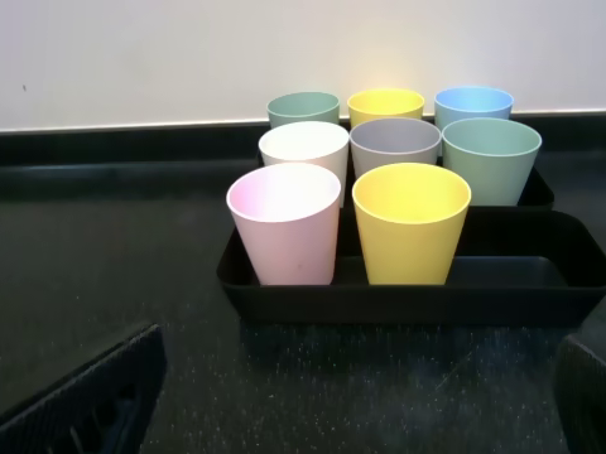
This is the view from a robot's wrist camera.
Estimate the pink cup located at [283, 199]'s real width, not how big it looks in the image.
Answer:
63mm
the mint cup located at [487, 164] how wide
Answer:
63mm
How wide do my fingers need to spread to hold the yellow cup located at [412, 196]?
Answer:
61mm
